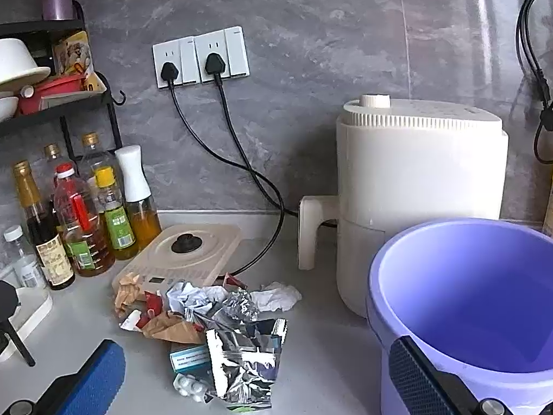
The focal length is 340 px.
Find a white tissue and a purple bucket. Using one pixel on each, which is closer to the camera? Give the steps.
White tissue: at (279, 296), depth ≈ 44.1 cm
Purple bucket: at (486, 306), depth ≈ 27.7 cm
Comparison: 27.7 < 44.1
Closer: purple bucket
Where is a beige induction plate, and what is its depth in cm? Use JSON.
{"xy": [179, 255], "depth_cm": 56.3}
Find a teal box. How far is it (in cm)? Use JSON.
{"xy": [190, 357], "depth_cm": 33.8}
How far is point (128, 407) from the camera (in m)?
0.327
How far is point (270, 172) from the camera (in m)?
0.584
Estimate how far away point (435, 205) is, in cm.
29.7
